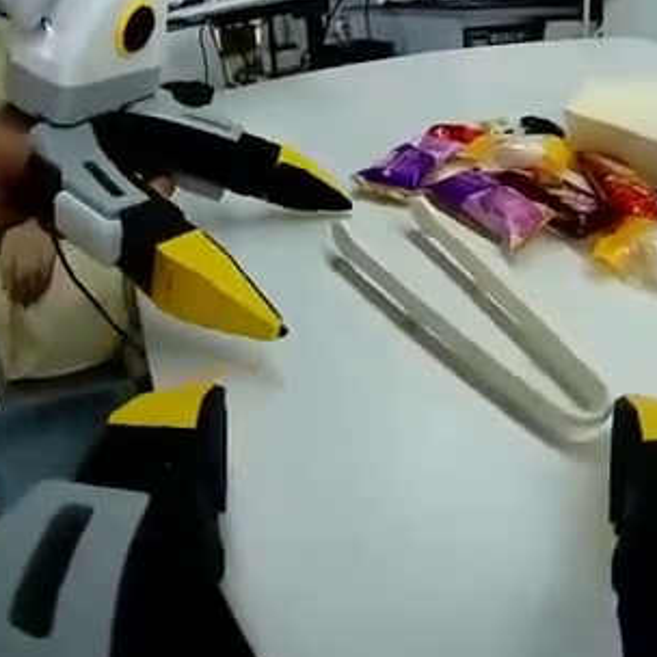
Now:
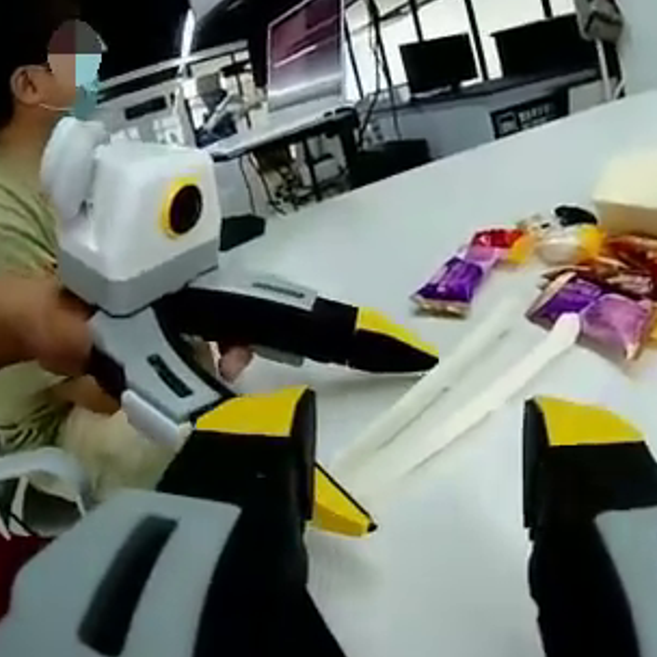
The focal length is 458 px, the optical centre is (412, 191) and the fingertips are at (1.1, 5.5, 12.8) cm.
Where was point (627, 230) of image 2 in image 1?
[597, 149]
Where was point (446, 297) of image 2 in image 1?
[390, 182]
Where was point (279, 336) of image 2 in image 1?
[203, 165]
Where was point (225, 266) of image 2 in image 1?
[162, 99]
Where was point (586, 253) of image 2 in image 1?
[550, 163]
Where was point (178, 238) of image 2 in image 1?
[127, 57]
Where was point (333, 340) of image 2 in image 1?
[255, 174]
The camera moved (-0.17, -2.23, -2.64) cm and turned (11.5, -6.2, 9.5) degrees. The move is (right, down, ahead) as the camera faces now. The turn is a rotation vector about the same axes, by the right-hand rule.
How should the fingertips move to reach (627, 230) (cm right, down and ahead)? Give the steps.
Same point in image 1: (597, 149)
Lens distortion: too large to triangulate
Depth ≈ 30.8 cm
Right of the camera ≈ 15.8 cm
Down from the camera ≈ 2.9 cm
From the fingertips = (right, down, depth) - fingertips = (15.8, 2.9, 30.8) - (1.1, 5.5, 12.8) = (14.7, -2.6, 18.0) cm
Is that point where the fingertips would close? no
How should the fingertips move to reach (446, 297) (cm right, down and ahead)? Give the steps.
Same point in image 1: (390, 182)
Lens distortion: too large to triangulate
Depth ≈ 29.2 cm
Right of the camera = (x - centre x) * depth / focal length = (446 - 412) * 29.2 / 458 = 2.2 cm
Down from the camera = (y - centre y) * depth / focal length = (297 - 191) * 29.2 / 458 = 6.8 cm
From the fingertips = (right, down, depth) - fingertips = (2.2, 6.8, 29.2) - (1.1, 5.5, 12.8) = (1.1, 1.3, 16.4) cm
Is that point where the fingertips would close? no
